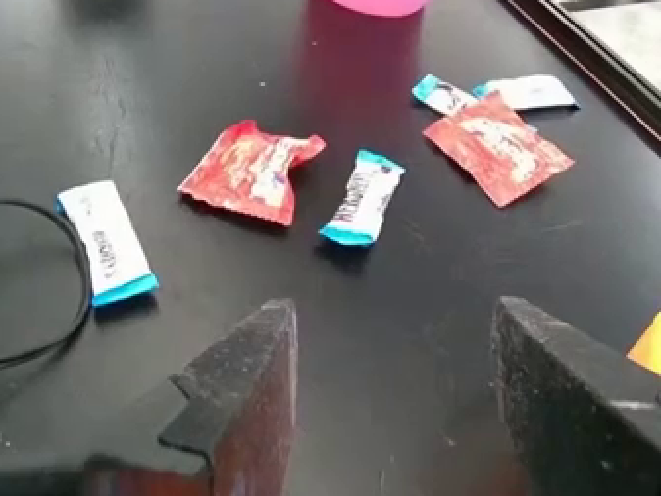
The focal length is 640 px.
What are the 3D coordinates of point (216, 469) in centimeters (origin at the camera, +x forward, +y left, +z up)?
(6.0, 1.1, -2.1)

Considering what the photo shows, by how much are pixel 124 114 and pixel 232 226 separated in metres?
0.119

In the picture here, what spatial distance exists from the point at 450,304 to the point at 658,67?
2.460 metres

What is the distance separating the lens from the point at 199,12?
0.519 metres

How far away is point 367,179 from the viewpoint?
0.414 meters

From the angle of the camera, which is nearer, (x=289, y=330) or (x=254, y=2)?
(x=289, y=330)

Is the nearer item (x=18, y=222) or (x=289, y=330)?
(x=289, y=330)

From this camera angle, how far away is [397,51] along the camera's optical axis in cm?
53.5

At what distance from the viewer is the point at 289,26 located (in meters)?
0.529

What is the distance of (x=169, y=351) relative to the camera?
32.4 centimetres

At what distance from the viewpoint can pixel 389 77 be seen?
509 mm

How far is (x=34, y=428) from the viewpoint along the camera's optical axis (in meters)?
0.289

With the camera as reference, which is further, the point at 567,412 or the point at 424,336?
the point at 424,336

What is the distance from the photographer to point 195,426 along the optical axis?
2.53 inches

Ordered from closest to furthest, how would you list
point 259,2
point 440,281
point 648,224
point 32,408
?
point 32,408 < point 440,281 < point 648,224 < point 259,2

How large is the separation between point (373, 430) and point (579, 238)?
8.28 inches

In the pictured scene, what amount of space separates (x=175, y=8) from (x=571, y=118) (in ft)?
1.112

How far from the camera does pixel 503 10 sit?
2.032 feet

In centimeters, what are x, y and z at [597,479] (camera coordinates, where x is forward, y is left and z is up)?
(7.5, -3.1, -2.7)

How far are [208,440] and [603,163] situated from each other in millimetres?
490

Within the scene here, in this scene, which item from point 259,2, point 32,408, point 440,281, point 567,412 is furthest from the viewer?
point 259,2

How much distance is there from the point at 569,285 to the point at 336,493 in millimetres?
203

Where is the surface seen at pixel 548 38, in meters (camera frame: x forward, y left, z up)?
(0.598, -0.208, 0.201)
